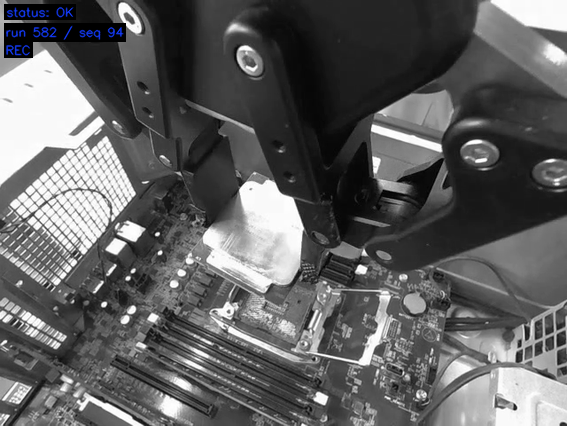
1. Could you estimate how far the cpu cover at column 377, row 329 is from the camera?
Maybe 301mm.
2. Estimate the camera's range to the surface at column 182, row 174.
The depth is 126mm.
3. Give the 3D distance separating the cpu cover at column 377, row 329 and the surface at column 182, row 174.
Around 238mm, point to point.
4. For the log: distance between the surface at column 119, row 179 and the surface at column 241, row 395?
Straight line: 207mm.
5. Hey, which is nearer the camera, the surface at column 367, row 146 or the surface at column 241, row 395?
It looks like the surface at column 367, row 146 is nearer.
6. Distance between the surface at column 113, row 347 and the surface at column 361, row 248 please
Around 261mm.
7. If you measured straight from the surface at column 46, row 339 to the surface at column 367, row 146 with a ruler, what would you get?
Best guess: 282mm.
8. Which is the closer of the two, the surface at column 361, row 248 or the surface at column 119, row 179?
the surface at column 361, row 248
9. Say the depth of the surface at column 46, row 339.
Estimated at 262mm.
